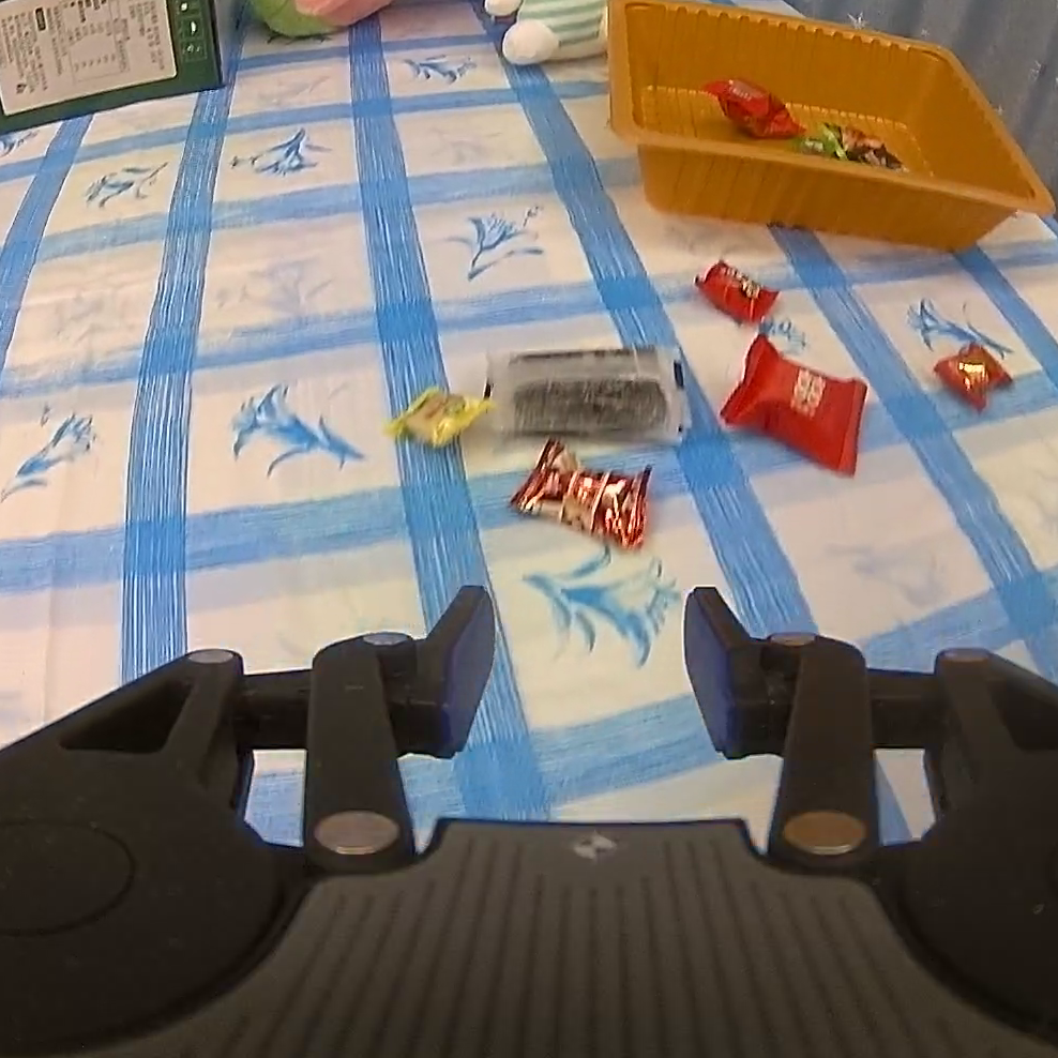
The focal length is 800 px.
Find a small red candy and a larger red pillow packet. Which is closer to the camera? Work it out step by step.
Small red candy: pixel (735, 290), depth ≈ 40.3 cm
Larger red pillow packet: pixel (795, 399), depth ≈ 34.3 cm
Comparison: 34.3 < 40.3
Answer: larger red pillow packet
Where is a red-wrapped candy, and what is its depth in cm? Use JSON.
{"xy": [752, 109], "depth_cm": 49.1}
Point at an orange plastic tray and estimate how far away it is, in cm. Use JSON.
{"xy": [839, 202], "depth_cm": 44.3}
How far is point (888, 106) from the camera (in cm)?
56.8
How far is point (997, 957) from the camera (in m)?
0.042
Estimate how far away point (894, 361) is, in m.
0.404
